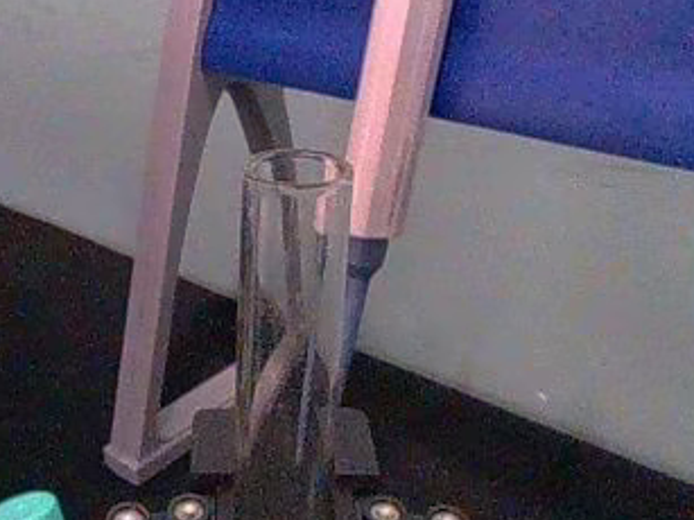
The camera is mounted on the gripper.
Less than 1 metre from the camera: is that where pixel column 224, row 252 is?
yes

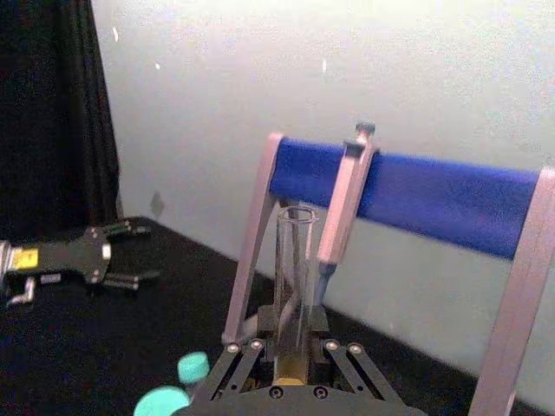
Less than 0.68 metres from the camera: is that where pixel column 48, row 350 is?
yes

